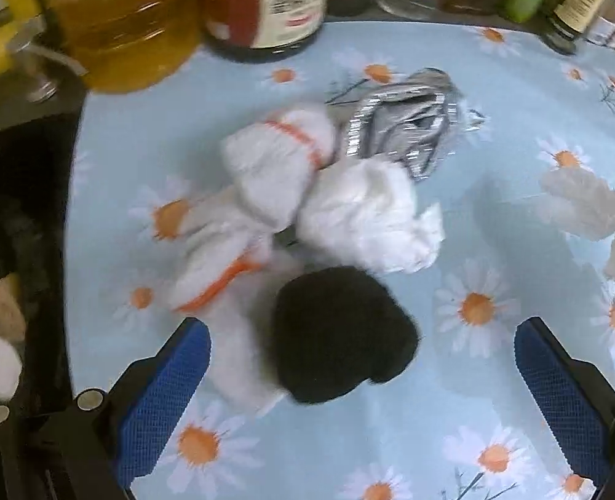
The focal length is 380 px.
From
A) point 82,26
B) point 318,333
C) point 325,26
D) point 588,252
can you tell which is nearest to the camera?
point 318,333

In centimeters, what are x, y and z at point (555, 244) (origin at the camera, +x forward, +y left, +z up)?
(23.7, -18.1, 0.1)

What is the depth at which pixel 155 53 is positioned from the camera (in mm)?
239

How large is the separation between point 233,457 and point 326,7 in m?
0.35

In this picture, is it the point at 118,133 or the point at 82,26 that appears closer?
the point at 82,26

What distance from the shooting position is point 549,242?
0.24 metres

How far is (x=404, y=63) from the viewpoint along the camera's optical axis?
0.28 meters

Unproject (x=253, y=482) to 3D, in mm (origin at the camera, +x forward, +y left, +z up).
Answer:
(185, 35, -131)

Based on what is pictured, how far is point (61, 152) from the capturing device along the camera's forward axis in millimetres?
261

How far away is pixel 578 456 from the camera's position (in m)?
0.06

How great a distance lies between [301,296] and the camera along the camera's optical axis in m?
0.17

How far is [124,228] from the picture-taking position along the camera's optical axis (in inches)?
8.90

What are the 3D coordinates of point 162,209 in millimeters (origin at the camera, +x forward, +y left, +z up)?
(232, 94, 24)

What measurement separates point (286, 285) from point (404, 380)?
3.68 inches

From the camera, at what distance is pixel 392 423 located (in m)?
0.20

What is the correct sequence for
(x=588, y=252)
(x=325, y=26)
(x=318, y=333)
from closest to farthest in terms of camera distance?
(x=318, y=333) < (x=588, y=252) < (x=325, y=26)

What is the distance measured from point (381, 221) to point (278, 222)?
1.95 inches

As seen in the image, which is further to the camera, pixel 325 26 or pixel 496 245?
pixel 325 26

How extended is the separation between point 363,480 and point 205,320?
0.416 ft

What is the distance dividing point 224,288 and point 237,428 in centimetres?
8.8

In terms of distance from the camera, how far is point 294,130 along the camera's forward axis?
0.658 ft

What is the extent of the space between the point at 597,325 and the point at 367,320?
0.634 ft
